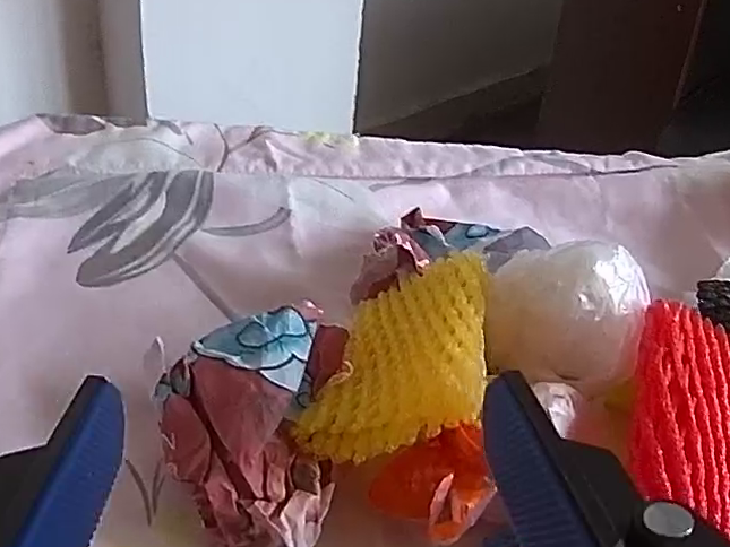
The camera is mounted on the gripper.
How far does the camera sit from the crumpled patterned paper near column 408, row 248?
259 mm

